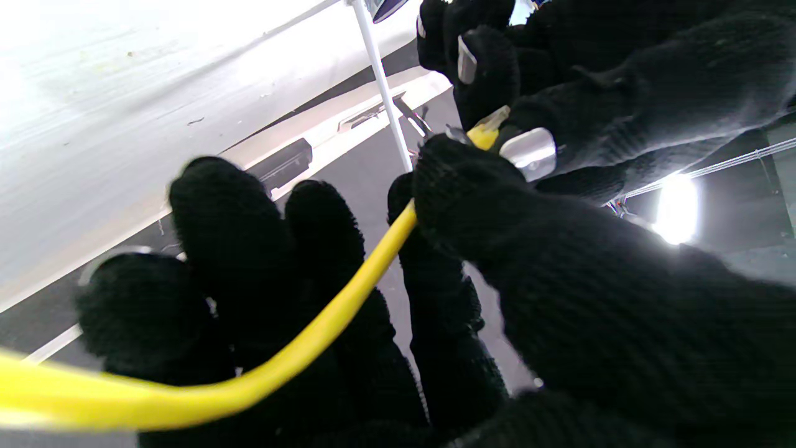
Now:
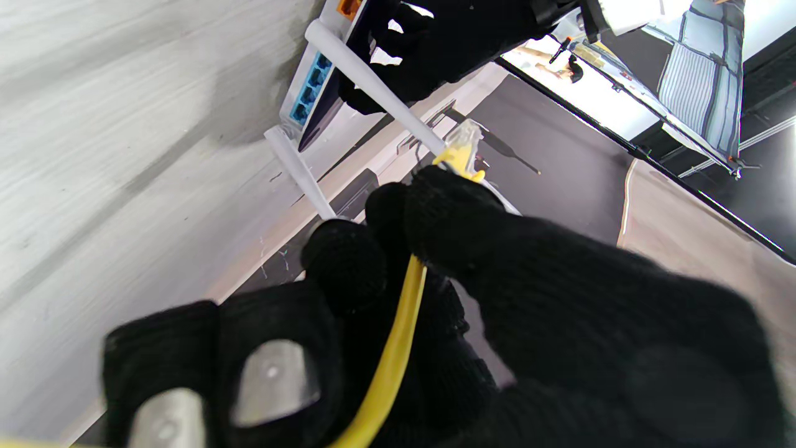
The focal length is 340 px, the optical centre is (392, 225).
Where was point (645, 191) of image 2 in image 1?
hidden
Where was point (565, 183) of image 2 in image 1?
hidden
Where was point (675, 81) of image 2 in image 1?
hidden
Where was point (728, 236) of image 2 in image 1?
hidden
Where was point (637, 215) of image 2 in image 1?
hidden
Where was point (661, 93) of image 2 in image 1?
hidden
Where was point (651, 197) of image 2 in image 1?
hidden
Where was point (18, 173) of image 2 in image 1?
out of view
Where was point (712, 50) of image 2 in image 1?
hidden
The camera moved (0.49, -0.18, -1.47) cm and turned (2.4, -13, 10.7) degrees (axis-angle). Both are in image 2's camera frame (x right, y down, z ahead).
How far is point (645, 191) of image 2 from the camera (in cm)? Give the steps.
Same point in image 1: hidden, so can't triangulate
Depth ≈ 87.8 cm
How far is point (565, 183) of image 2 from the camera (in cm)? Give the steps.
Same point in image 1: hidden, so can't triangulate
Depth ≈ 78.3 cm
